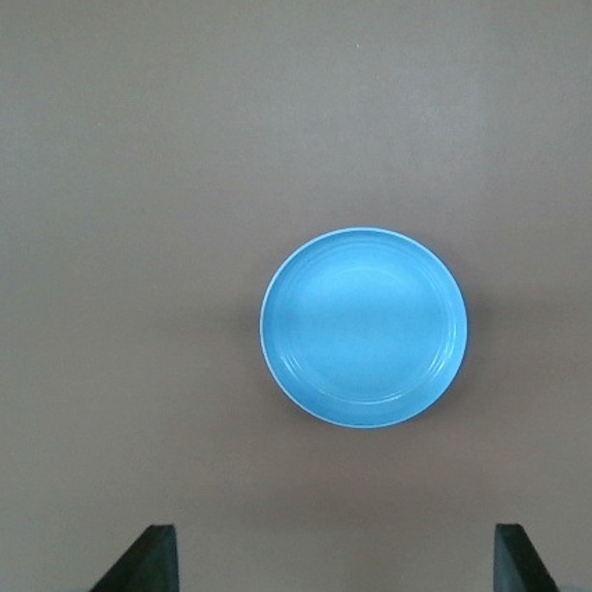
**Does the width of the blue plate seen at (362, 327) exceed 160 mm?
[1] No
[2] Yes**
2

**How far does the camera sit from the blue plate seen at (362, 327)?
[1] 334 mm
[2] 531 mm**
2

